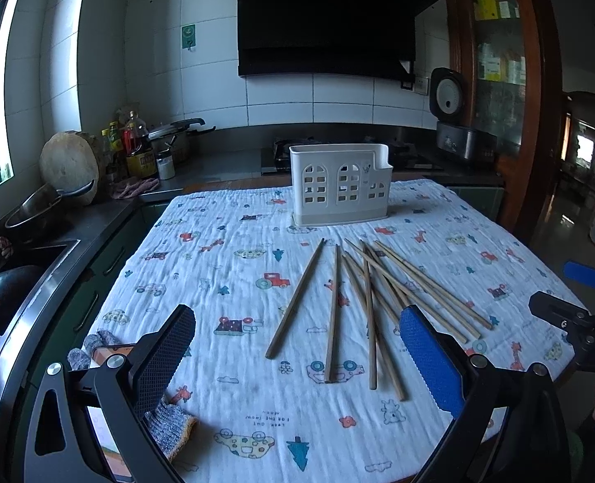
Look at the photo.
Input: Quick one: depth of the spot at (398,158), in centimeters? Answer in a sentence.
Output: The range from the camera to the spot at (398,158) is 101 cm.
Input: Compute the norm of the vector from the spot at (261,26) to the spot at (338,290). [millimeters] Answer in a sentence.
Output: The segment joining the spot at (261,26) and the spot at (338,290) has a length of 1150 mm.
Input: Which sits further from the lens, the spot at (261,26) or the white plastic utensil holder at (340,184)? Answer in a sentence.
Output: From the camera's viewpoint, the farther of the white plastic utensil holder at (340,184) and the spot at (261,26) is the spot at (261,26).
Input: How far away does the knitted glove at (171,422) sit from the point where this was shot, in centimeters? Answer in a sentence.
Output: The distance from the camera to the knitted glove at (171,422) is 16 cm.
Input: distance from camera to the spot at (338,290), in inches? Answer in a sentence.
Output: The camera sees the spot at (338,290) at a depth of 13 in.
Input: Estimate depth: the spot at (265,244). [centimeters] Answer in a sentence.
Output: Looking through the camera, the spot at (265,244) is about 43 cm away.
